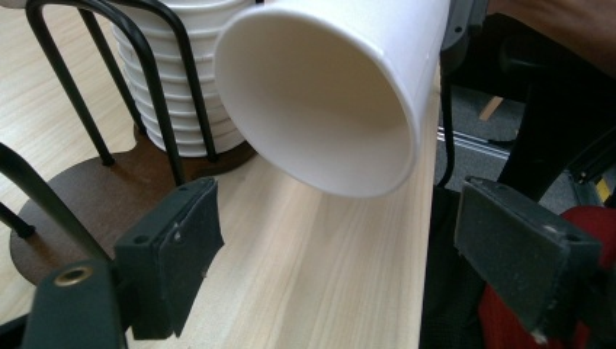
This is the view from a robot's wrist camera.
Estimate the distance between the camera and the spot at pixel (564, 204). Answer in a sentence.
The z-distance from the camera to the spot at pixel (564, 204) is 1218mm.
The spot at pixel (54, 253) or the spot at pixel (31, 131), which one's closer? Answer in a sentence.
The nearer to the camera, of the spot at pixel (31, 131) and the spot at pixel (54, 253), is the spot at pixel (54, 253).
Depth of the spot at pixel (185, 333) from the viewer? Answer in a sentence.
From the look of it, the spot at pixel (185, 333) is 174mm from the camera.
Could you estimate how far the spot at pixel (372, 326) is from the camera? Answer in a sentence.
In camera coordinates, the spot at pixel (372, 326) has a depth of 190mm.
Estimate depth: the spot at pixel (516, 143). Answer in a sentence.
From the viewpoint of this photo, the spot at pixel (516, 143) is 405mm away.
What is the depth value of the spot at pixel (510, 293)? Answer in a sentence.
Looking through the camera, the spot at pixel (510, 293) is about 66mm away.
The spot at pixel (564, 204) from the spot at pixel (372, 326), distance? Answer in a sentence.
From the spot at pixel (564, 204) to the spot at pixel (372, 326) it is 1413mm.
